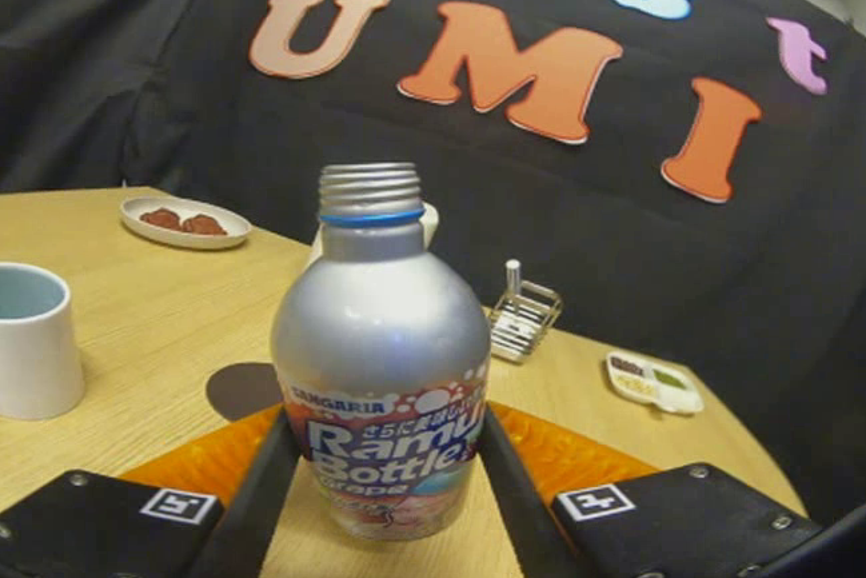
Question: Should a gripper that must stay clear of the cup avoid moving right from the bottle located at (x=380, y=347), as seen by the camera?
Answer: No.

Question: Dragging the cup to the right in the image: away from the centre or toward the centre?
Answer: Toward the centre.

